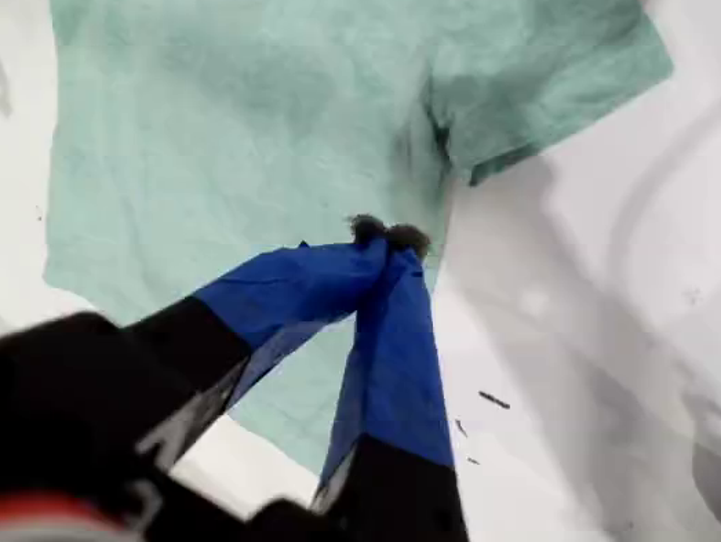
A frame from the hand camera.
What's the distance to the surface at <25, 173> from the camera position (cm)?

48.6

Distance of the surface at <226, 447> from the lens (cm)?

42.9

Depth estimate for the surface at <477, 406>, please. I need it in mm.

329

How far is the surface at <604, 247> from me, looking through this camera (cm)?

28.4

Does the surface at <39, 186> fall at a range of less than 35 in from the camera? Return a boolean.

True

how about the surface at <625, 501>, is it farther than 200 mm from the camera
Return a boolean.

True

